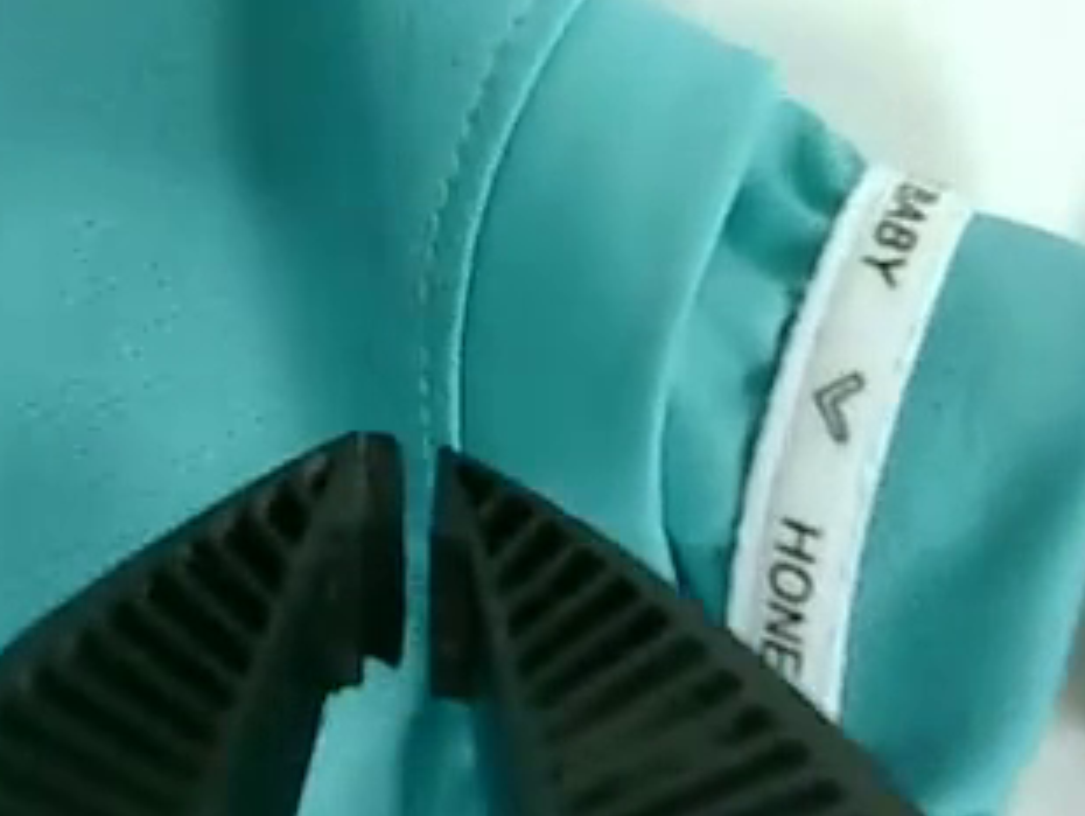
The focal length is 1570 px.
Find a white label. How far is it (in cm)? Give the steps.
Position in the image: (866, 306)
Endpoints: (767, 417), (885, 448)
Apparent span = √((885 − 767)² + (448 − 417)²) = 122 px
Physical span ≈ 1.1 cm
Distance = focal length × physical span ÷ apparent span = 1570 × 1.1 ÷ 122 = 14.2 cm
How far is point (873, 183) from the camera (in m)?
0.147
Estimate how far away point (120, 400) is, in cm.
15.3
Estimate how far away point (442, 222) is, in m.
0.145
